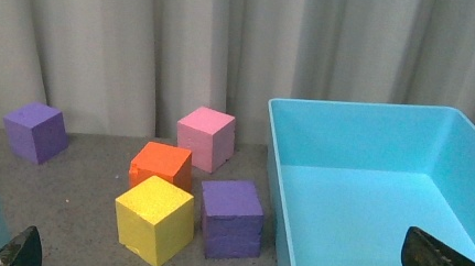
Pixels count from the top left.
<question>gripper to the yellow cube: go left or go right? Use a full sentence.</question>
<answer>To grasp the yellow cube, the jaws have to slide left.</answer>
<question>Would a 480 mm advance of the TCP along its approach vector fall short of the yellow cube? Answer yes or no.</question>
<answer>No</answer>
